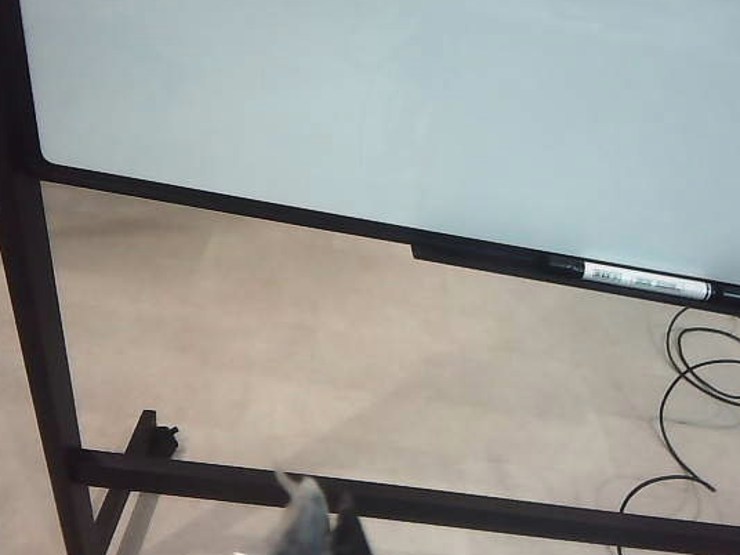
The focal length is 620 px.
What distance is the surface at 200,387 from the camera at? Round it.
=> ~1.2 metres
farther from camera: the surface at 10,320 or the surface at 711,309?
=> the surface at 10,320
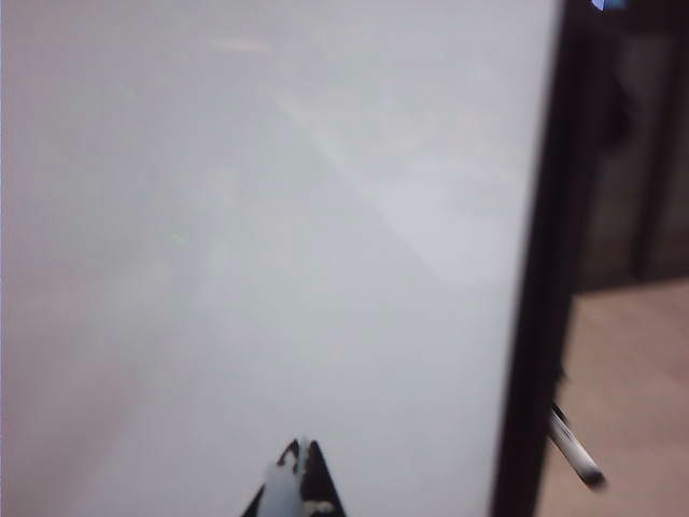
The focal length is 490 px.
What distance is the surface at 353,366 from the camera at? Round it.
=> ~0.3 metres
farther from camera: the surface at 356,49 or the surface at 588,296?
=> the surface at 588,296
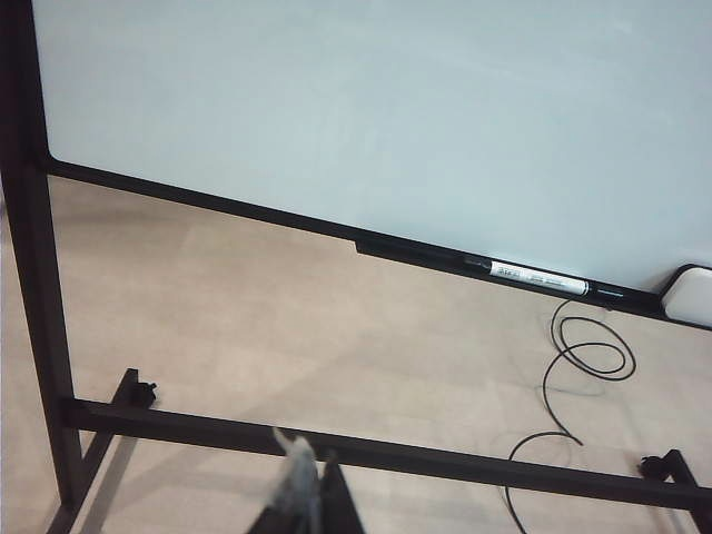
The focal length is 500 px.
What distance is the surface at 165,258 from the camera at? Round it.
=> ~1.4 metres
farther from camera: the surface at 89,355 or the surface at 680,107?
=> the surface at 89,355
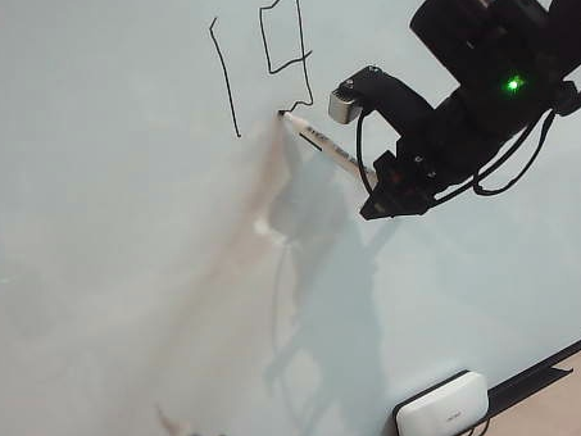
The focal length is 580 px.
What distance is the surface at 119,185 from the camera at? Round it.
=> ~0.5 metres
farther from camera: the surface at 493,285 or the surface at 135,301?
=> the surface at 493,285
